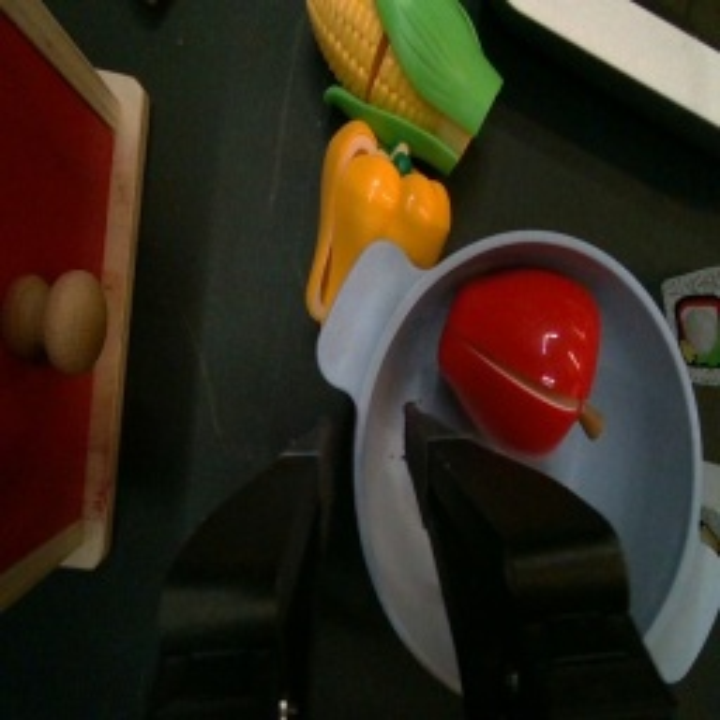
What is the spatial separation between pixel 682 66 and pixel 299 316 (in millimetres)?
155

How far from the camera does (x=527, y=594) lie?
7.2 centimetres

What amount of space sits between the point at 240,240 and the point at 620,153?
0.153 meters

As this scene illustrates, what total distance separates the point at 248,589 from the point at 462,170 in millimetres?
144

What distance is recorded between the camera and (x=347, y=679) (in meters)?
0.171

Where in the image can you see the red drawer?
(57, 282)

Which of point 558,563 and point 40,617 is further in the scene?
point 40,617

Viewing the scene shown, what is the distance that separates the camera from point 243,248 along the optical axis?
0.169 m

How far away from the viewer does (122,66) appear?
0.539 ft

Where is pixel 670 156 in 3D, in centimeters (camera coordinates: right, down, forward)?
(12.6, -6.3, 17.7)

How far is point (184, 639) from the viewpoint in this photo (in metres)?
0.069

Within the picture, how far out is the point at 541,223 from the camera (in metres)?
0.174

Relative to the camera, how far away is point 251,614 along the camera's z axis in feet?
0.228

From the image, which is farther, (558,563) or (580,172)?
(580,172)

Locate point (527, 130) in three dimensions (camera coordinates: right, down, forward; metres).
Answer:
(0.065, -0.069, 0.173)

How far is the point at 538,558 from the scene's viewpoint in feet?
0.238

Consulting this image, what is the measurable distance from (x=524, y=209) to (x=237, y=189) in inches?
4.41

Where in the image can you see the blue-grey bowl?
(634,552)
